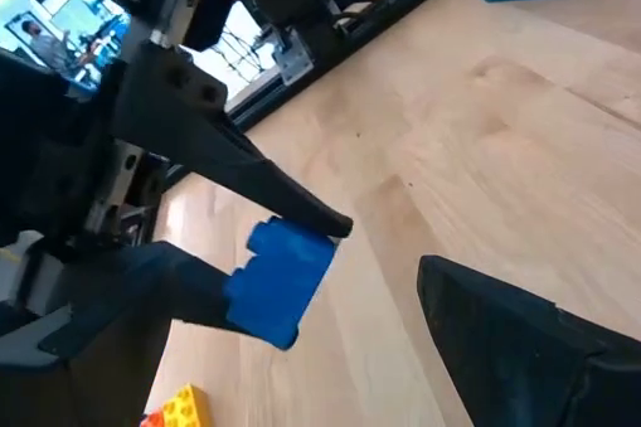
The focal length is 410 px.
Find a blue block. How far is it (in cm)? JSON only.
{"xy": [271, 287], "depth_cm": 11.4}
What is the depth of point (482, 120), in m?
0.345
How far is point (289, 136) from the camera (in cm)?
54.6
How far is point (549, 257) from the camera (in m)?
0.242
